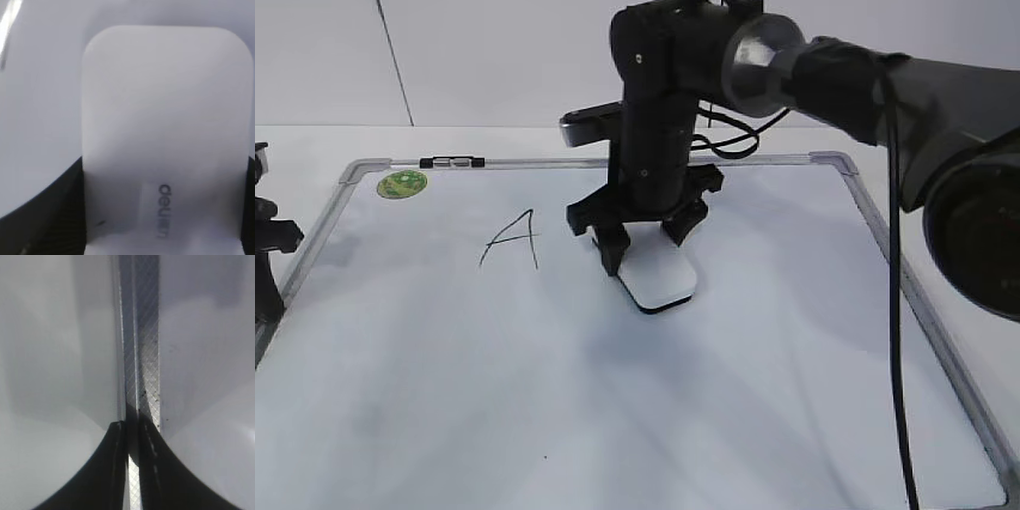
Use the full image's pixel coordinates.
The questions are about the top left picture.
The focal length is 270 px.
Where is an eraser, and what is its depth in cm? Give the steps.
Location: (165, 100)
Endpoints: (82, 140), (249, 140)
Size in the image = 249 − 82 = 167 px
Actual size ≈ 6.4 cm
Distance = focal length × actual size ÷ size in the image = 270 × 6.4 ÷ 167 = 10.3 cm
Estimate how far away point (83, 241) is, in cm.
9.7
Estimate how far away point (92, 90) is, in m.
0.10
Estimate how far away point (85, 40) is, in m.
0.13
